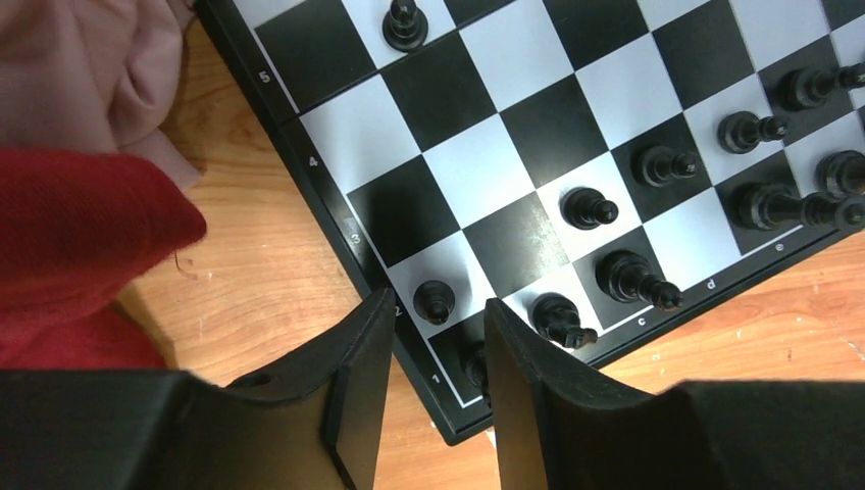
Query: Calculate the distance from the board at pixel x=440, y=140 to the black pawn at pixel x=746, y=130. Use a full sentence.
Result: The Euclidean distance from the board at pixel x=440, y=140 to the black pawn at pixel x=746, y=130 measures 4.4 inches.
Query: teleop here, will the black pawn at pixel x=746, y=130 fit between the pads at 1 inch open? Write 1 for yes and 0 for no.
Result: 1
